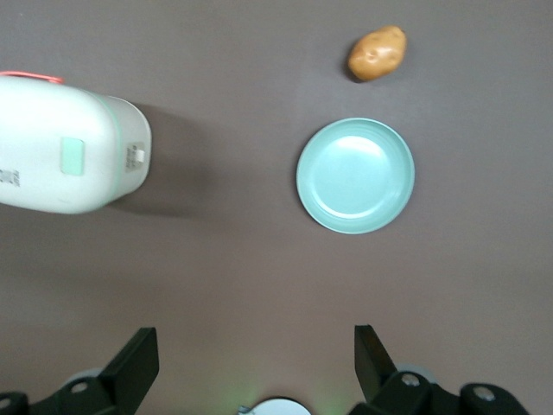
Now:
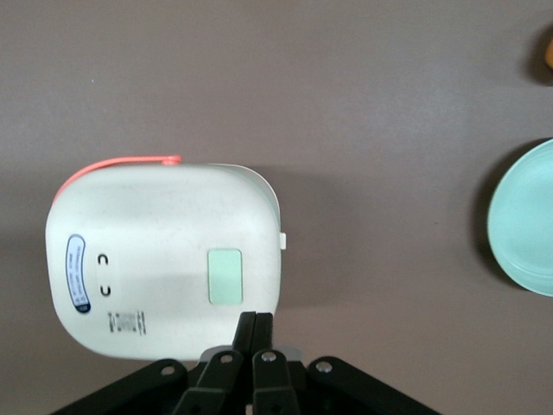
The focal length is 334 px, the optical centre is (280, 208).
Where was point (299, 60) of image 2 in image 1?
[181, 30]
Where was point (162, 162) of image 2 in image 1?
[49, 80]
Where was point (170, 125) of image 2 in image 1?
[80, 62]
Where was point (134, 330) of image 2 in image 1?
[11, 183]
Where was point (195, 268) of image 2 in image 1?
[53, 147]
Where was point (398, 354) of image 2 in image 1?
[232, 262]
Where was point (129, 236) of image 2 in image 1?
[12, 120]
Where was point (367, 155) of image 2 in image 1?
[223, 110]
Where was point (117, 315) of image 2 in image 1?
[0, 171]
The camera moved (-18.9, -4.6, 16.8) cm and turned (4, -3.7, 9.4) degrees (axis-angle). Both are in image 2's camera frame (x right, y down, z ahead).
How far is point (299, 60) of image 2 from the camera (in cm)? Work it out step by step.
Match in image 1: (181, 30)
Lens distortion: small
Corrected for the turn = (181, 30) rotated by (-4, 3.7, -9.4) degrees = (182, 77)
Parallax in x = 182 - 299 = -117 px
Pixels from centre = 182 - 280 = -98 px
Depth = (focal length · move right - pixels from centre · move ahead) / parallax = (334 · (-18.9) - (-98) · 16.8) / (-117) = (-6312.6 - (-1646.4)) / (-117) = -4666.2 / (-117) = 39.9 cm
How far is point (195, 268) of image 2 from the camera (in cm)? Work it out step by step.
Match in image 1: (53, 147)
Lens distortion: small
Corrected for the turn = (53, 147) rotated by (-4, 3.7, -9.4) degrees = (80, 207)
Parallax in x = 80 - 195 = -115 px
Pixels from centre = 80 - 280 = -200 px
Depth = (focal length · move right - pixels from centre · move ahead) / parallax = (334 · (-18.9) - (-200) · 16.8) / (-115) = (-6312.6 - (-3360)) / (-115) = -2952.6 / (-115) = 25.7 cm
